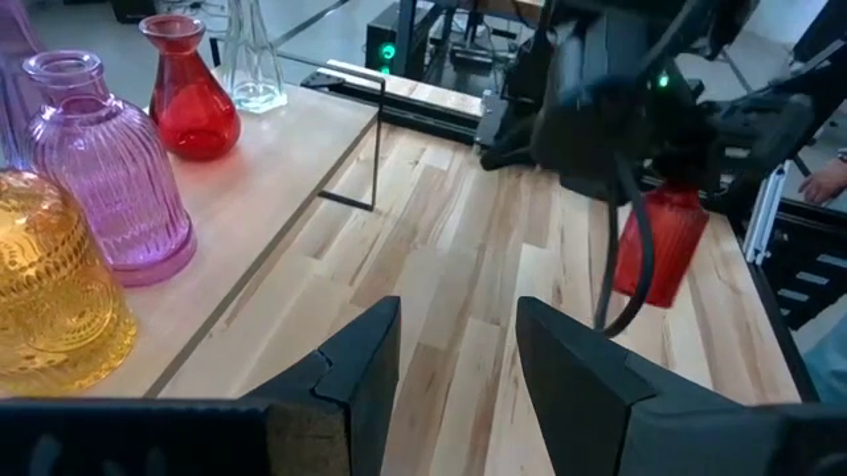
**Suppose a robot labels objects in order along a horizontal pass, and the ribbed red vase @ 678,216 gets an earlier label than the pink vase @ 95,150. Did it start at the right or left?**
right

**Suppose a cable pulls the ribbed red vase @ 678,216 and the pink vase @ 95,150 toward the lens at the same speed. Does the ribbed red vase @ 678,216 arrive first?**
no

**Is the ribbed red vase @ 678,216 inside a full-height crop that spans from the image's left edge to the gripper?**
no

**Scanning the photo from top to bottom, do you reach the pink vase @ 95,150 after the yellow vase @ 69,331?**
no

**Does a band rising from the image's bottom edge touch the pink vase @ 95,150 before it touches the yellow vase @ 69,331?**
no

